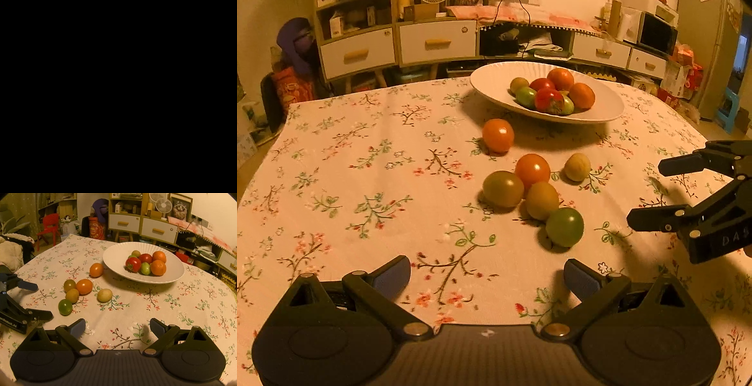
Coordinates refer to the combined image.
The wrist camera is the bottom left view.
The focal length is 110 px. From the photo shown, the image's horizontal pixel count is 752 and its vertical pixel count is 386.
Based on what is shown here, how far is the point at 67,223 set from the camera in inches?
48.78

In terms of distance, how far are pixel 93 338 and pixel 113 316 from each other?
51 mm

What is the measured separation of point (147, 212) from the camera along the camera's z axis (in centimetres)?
89.4

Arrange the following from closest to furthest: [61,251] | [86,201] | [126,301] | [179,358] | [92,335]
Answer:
[179,358] → [92,335] → [126,301] → [61,251] → [86,201]

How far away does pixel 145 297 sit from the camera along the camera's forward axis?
214 millimetres

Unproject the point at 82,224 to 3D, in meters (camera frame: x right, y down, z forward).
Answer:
(-0.464, -0.915, 1.180)

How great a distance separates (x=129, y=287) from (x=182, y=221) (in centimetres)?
113.6

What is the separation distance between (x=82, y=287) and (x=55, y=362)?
0.175 m

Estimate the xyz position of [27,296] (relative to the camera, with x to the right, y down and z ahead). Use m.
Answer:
(-0.222, 0.007, 0.205)

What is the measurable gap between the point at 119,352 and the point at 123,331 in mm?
112

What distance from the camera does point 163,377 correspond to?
0.109 ft

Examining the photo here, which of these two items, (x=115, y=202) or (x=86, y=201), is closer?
(x=115, y=202)

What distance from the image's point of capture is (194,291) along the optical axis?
23.4 cm

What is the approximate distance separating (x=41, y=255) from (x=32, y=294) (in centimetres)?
24.8

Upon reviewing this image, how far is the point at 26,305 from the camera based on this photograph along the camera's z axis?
0.187 meters

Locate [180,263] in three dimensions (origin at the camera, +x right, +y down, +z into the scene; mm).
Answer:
(171, -84, 255)

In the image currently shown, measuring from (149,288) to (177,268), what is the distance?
0.098m

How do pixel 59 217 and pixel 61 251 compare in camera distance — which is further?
pixel 59 217

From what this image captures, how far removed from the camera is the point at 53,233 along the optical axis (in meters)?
1.167

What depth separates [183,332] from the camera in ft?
0.249

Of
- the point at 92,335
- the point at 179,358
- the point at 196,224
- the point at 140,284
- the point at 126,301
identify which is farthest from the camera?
the point at 196,224

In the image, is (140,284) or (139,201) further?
(139,201)

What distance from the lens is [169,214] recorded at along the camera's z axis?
2.972 ft
